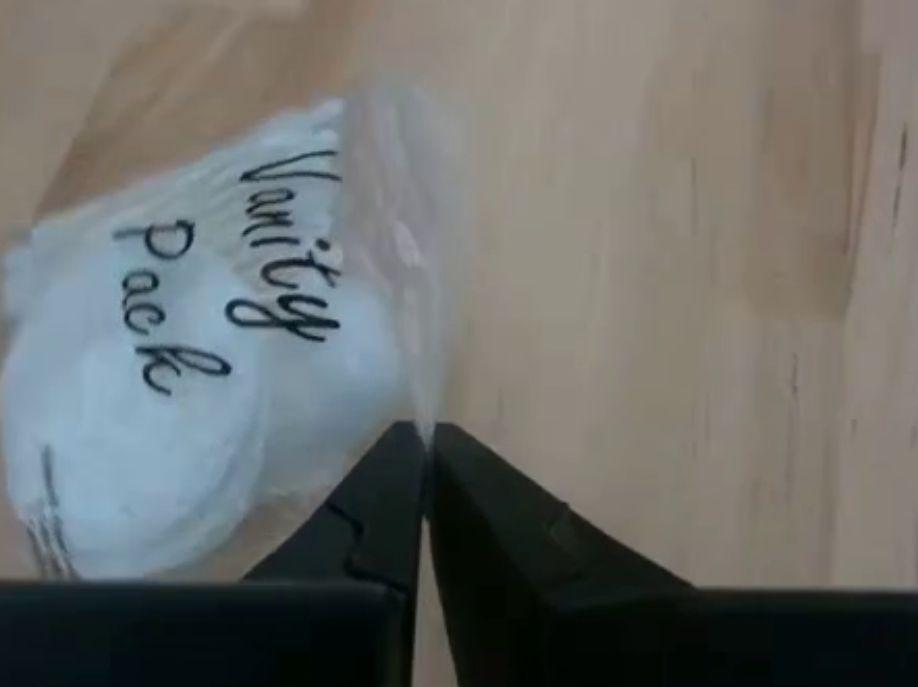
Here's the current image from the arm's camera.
distance camera the white plastic packet at <225, 299>
Answer:
Its depth is about 121 millimetres.
how wide the white plastic packet at <225, 299> is?
Answer:
Best guess: 95 millimetres.
